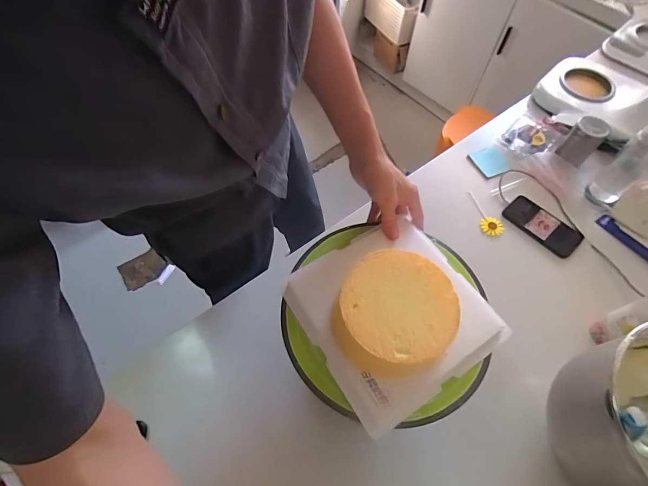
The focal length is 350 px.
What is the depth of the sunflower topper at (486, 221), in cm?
74.5
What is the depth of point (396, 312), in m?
0.41
